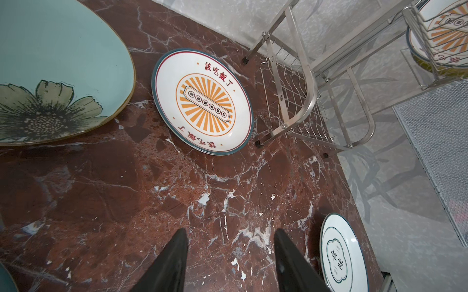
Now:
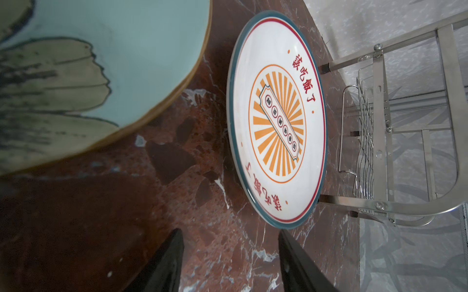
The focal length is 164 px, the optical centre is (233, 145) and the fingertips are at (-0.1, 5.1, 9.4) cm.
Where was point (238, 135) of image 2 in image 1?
[168, 114]
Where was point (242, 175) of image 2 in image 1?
[176, 131]
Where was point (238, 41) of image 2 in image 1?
[153, 73]
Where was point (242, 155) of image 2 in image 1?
[174, 122]
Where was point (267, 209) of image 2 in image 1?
[201, 146]
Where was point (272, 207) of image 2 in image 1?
[206, 146]
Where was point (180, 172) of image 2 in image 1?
[144, 137]
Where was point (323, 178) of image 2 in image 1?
[252, 126]
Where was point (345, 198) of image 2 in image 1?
[274, 130]
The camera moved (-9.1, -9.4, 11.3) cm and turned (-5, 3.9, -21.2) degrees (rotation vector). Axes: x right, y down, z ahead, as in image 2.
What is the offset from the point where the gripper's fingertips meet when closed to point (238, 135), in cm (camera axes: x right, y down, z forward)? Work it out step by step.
In image 1: (168, 114)
Lens distortion: small
Corrected for the turn = (168, 114) rotated by (5, -3.9, 21.2) degrees = (172, 73)
Parallax in x = 172 − 238 = -66 px
Pixels from centre = 172 − 233 = -61 px
Depth = (focal length × move right − pixels from centre × move ahead) / parallax = (164 × (-9.1) − (-61) × 11.3) / (-66) = (-1492.4 − (-689.3)) / (-66) = -803.1 / (-66) = 12.2 cm
Right of the camera = (x − centre x) × depth / focal length = (238 − 233) × 12.2 / 164 = 0.4 cm
Down from the camera = (y − centre y) × depth / focal length = (135 − 145) × 12.2 / 164 = -0.7 cm
Offset = (right, down, depth) − fingertips = (0.4, -0.7, 12.2) − (-0.1, 5.1, 9.4) = (0.5, -5.8, 2.8) cm
Is that point where the fingertips would close? no
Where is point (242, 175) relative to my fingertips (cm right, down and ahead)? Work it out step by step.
In image 1: (176, 131)
Lens distortion: small
Corrected for the turn = (176, 131) rotated by (5, -3.9, 21.2) degrees = (174, 93)
Parallax in y = 93 − 175 = -82 px
Pixels from centre = 93 − 145 = -52 px
Depth = (focal length × move down − pixels from centre × move ahead) / parallax = (164 × (-9.4) − (-52) × 11.3) / (-82) = (-1541.6 − (-587.6)) / (-82) = -954 / (-82) = 11.6 cm
Right of the camera = (x − centre x) × depth / focal length = (242 − 233) × 11.6 / 164 = 0.6 cm
Down from the camera = (y − centre y) × depth / focal length = (175 − 145) × 11.6 / 164 = 2.1 cm
Offset = (right, down, depth) − fingertips = (0.6, 2.1, 11.6) − (-0.1, 5.1, 9.4) = (0.7, -3.0, 2.2) cm
Is that point where the fingertips would close? no
